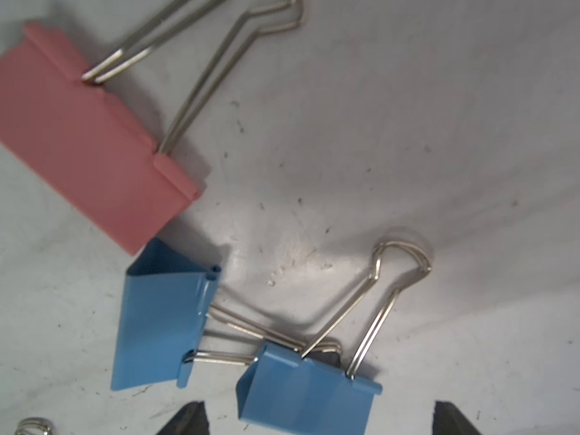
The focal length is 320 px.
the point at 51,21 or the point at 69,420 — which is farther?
the point at 69,420

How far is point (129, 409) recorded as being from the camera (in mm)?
145

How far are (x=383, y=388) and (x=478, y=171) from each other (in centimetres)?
8.7

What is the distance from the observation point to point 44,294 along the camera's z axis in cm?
12.3

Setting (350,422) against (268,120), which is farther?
(350,422)

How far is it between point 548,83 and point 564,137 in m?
0.015

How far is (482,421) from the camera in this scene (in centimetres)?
12.5

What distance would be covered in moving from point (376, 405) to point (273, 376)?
4.9cm

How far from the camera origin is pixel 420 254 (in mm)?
98

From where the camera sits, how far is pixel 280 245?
0.340 ft

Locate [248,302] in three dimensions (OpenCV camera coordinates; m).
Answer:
(-0.014, 0.029, 0.115)

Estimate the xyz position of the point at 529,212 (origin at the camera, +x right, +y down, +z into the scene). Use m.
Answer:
(0.071, -0.001, 0.088)

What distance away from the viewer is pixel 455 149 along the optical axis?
0.085 m

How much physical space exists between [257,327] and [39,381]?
0.337ft

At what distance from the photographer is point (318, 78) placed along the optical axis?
0.083m

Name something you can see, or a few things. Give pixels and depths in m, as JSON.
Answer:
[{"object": "table", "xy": [565, 200], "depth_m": 0.085}, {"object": "pink clip", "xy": [73, 135], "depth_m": 0.089}]

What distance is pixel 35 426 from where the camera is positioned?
0.154 meters

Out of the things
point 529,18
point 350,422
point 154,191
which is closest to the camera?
point 529,18
